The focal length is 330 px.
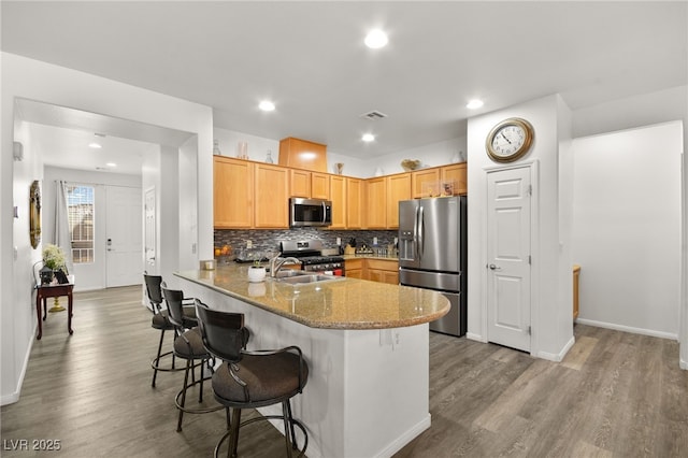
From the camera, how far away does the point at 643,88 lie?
126 inches

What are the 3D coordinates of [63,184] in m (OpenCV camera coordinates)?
(-6.00, -0.96, 7.05)

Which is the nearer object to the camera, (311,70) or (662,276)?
(311,70)

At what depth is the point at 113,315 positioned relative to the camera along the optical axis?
5.22m

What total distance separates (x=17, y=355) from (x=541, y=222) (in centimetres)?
498

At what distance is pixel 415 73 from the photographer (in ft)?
9.59

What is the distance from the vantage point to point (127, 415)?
2.41m

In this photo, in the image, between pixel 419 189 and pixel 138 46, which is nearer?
pixel 138 46

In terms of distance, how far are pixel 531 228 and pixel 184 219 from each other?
13.3ft

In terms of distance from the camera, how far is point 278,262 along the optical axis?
9.38 feet

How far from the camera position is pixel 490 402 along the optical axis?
8.42 ft

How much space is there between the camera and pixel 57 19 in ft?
7.20

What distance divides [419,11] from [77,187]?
8281 millimetres

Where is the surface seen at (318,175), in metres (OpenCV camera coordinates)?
(-0.41, -0.86, 5.32)

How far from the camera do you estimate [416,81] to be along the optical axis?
3.07m

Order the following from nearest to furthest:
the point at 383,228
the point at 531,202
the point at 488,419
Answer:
1. the point at 488,419
2. the point at 531,202
3. the point at 383,228

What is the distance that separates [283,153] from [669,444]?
497cm

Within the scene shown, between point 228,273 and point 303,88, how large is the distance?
6.42 ft

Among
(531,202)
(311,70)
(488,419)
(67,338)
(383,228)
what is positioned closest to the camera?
(488,419)

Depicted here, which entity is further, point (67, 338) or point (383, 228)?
point (383, 228)

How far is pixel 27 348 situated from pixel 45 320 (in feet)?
6.04

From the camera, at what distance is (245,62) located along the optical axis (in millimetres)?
2746

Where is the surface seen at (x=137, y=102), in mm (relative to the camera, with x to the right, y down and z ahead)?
(-1992, -1216, 3170)
